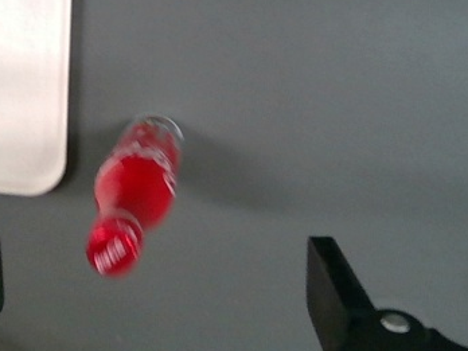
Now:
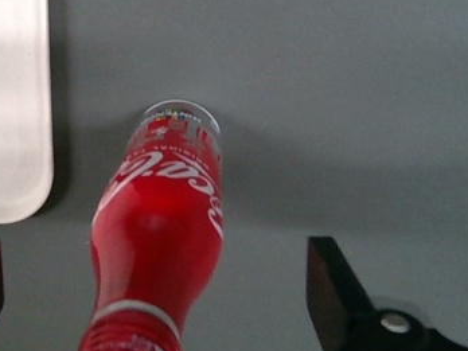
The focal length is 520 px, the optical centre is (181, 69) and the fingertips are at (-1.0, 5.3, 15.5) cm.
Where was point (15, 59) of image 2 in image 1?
[44, 80]
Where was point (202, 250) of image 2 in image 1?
[160, 201]
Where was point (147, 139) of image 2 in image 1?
[131, 137]
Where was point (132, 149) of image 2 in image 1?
[121, 143]
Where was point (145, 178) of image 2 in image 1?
[128, 154]
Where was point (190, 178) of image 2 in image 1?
[154, 156]
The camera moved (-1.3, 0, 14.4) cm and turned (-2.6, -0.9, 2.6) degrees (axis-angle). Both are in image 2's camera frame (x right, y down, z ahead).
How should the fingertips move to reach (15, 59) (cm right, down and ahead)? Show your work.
Same point in image 1: (44, 80)
Lens distortion: small
Without the rotation = (44, 80) rotated by (2.6, 0.9, -2.6) degrees = (53, 62)
Parallax in x = 53 - 15 = 38 px
Pixels from centre = 53 - 181 = -128 px
Depth = (focal length * move right - pixels from centre * move ahead) / parallax = (520 * (-1.3) - (-128) * 14.4) / 38 = (-676 - (-1843.2)) / 38 = 1167.2 / 38 = 30.7 cm
Right of the camera = (x - centre x) * depth / focal length = (15 - 181) * 30.7 / 520 = -9.8 cm
Down from the camera = (y - centre y) * depth / focal length = (59 - 69) * 30.7 / 520 = -0.6 cm
Offset = (right, down, depth) - fingertips = (-9.8, -0.6, 30.7) - (-1.0, 5.3, 15.5) = (-8.8, -5.9, 15.2) cm
Between the fingers? no
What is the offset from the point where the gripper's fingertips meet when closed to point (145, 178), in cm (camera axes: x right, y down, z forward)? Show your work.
Same point in image 1: (128, 154)
Lens distortion: small
Without the rotation = (128, 154) rotated by (2.6, 0.9, -2.6) degrees = (140, 132)
Parallax in y = 132 - 178 = -46 px
Pixels from centre = 132 - 69 = 63 px
Depth = (focal length * move down - pixels from centre * move ahead) / parallax = (520 * 0 - 63 * 14.4) / (-46) = (0 - 907.2) / (-46) = -907.2 / (-46) = 19.7 cm
Right of the camera = (x - centre x) * depth / focal length = (145 - 181) * 19.7 / 520 = -1.4 cm
Down from the camera = (y - centre y) * depth / focal length = (178 - 69) * 19.7 / 520 = 4.1 cm
Offset = (right, down, depth) - fingertips = (-1.4, 4.1, 19.7) - (-1.0, 5.3, 15.5) = (-0.4, -1.2, 4.2) cm
Between the fingers? no
